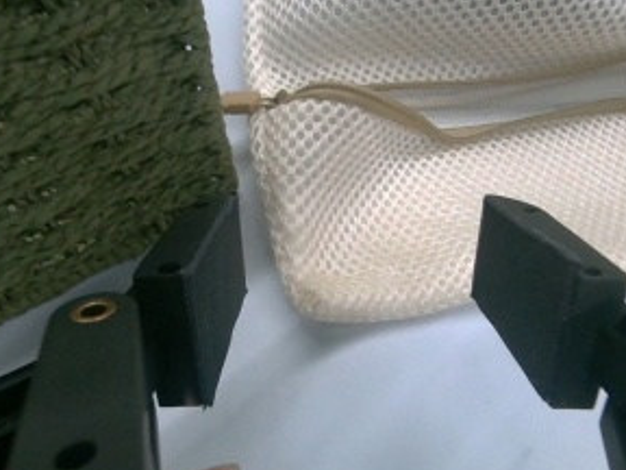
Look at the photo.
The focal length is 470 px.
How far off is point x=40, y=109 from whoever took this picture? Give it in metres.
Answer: 0.102
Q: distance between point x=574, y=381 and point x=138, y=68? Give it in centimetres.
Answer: 10.9
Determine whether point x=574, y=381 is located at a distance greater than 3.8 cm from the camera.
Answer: yes
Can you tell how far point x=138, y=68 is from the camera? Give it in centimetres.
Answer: 10.8
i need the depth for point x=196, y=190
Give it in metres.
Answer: 0.147
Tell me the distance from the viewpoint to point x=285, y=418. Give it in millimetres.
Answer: 131
